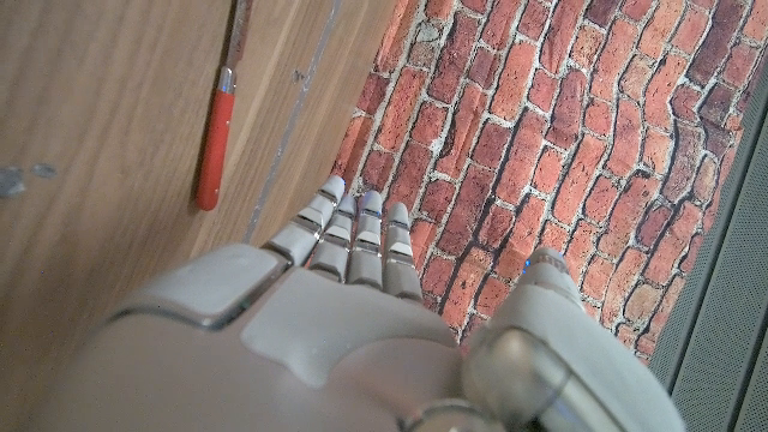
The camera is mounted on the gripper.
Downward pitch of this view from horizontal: 1 degree
